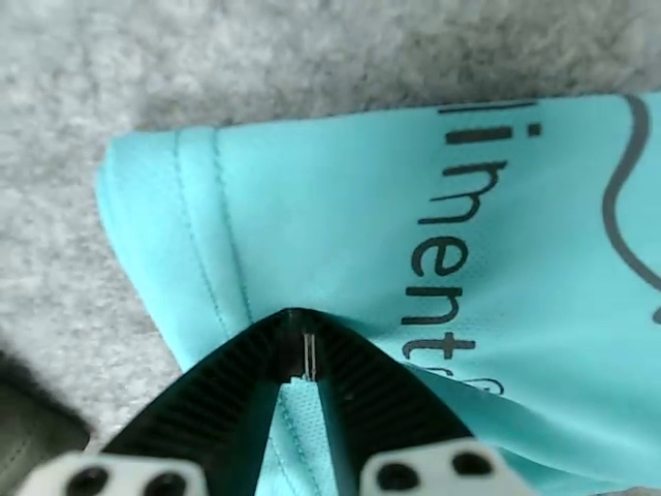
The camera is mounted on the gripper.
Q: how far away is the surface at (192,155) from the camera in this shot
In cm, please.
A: 9.8cm
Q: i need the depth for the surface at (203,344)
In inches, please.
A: 4.9in
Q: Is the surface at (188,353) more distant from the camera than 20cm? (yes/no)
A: no
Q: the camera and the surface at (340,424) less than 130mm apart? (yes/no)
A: yes
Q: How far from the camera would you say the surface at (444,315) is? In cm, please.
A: 12.1cm
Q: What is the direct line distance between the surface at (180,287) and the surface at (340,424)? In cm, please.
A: 5.1cm
